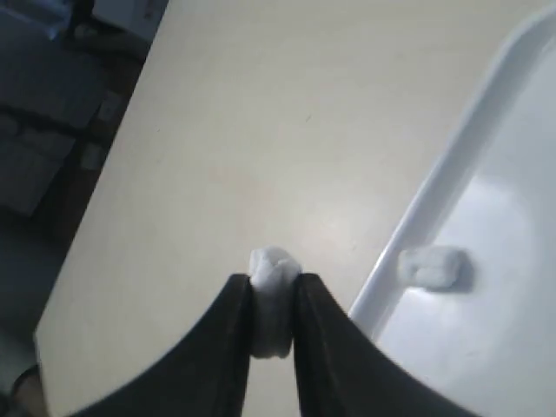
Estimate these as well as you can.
1. What's the distance to the surface at [540, 147] from the camera position? In centimeters, please.
19.6 cm
2. Need depth of the surface at [323, 72] from the camera. In centimeters, please.
33.7 cm
3. depth of the surface at [467, 30] relative to the surface at [501, 162], how much more
In centimeters, please.
3.8 cm
4. Straight-line distance, the surface at [501, 162] to the surface at [364, 82]? In centimeters, please.
11.9 cm
5. depth of the surface at [434, 321]
In centimeters, please.
21.1 cm
6. How far do you reckon the surface at [323, 72] is from the surface at [197, 56]? In centimeters, please.
26.4 cm
